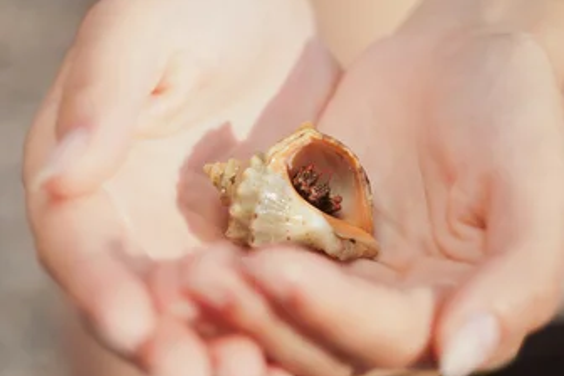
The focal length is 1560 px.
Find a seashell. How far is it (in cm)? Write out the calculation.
Position in the image: (299, 197)
Edges: (207, 175), (371, 212)
Span in the image = √((371 − 207)² + (212 − 175)²) = 168 px
Physical span ≈ 4.5 cm
Depth = focal length × physical span / span in the image = 1560 × 4.5 / 168 = 41.8 cm
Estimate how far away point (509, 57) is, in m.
0.388
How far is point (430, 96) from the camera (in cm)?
40.5
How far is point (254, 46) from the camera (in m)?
0.411
